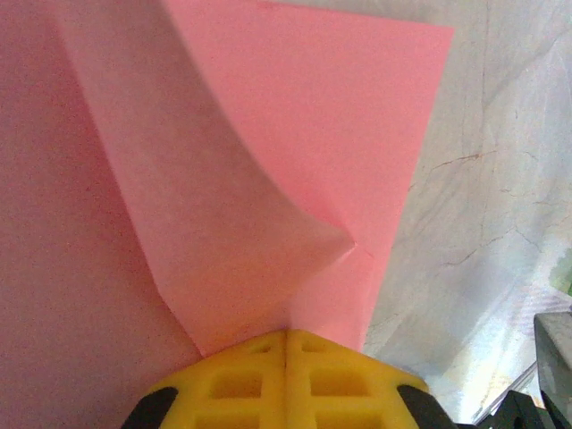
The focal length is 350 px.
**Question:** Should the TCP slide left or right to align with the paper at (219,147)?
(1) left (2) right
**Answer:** (1)

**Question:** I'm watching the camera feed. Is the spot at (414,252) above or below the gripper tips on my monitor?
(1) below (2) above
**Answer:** (2)

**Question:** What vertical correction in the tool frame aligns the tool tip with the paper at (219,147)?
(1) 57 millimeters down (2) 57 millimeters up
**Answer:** (2)

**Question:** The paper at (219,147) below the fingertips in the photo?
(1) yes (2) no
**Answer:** (2)

